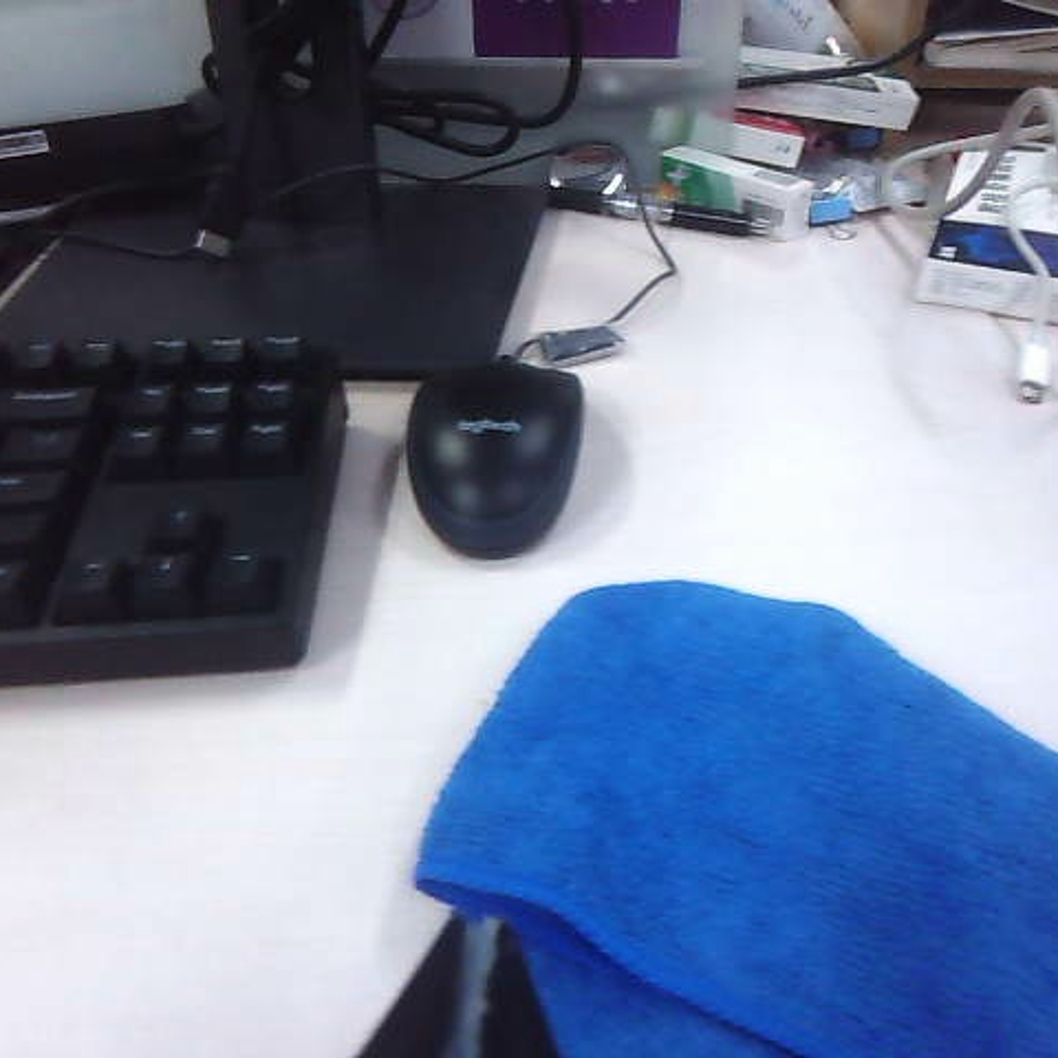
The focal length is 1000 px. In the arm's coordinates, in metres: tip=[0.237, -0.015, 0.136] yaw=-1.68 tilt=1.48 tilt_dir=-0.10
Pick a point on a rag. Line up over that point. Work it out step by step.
Rag: pixel (845, 818)
Spot straight below the gripper: below the image
Error right in the image ≈ 0.064 m
Error up in the image ≈ 0.092 m
Image right, in the arm's axes = (cos(yaw), sin(yaw)) = (cos(-1.68), sin(-1.68)) = (-0.109, -0.994)
Image up, in the arm's axes = (-sin(yaw), cos(yaw)) = (0.994, -0.109)
Move = error right × image right + error up × image up = 0.064 × (-0.109, -0.994) + 0.092 × (0.994, -0.109) = (0.084, -0.074) m
New position = tip + move = (0.237, -0.015) + (0.084, -0.074) = (0.321, -0.089) m
Length of the move = √(0.084² + (-0.074)²) = 0.112 m
Lined up before moving (within 0.02 m)? 0.112 ≥ 0.02, so no
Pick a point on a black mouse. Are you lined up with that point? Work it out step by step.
Black mouse: pixel (494, 452)
Spot straight below the gripper: below the image
Error right in the image ≈ -0.022 m
Error up in the image ≈ 0.221 m
Image right, in the arm's axes = (cos(yaw), sin(yaw)) = (cos(-1.68), sin(-1.68)) = (-0.109, -0.994)
Image up, in the arm's axes = (-sin(yaw), cos(yaw)) = (0.994, -0.109)
Move = error right × image right + error up × image up = -0.022 × (-0.109, -0.994) + 0.221 × (0.994, -0.109) = (0.222, -0.002) m
New position = tip + move = (0.237, -0.015) + (0.222, -0.002) = (0.459, -0.017) m
Length of the move = √(0.222² + (-0.002)²) = 0.222 m
Lined up (within 0.02 m)? 0.222 ≥ 0.02, so no
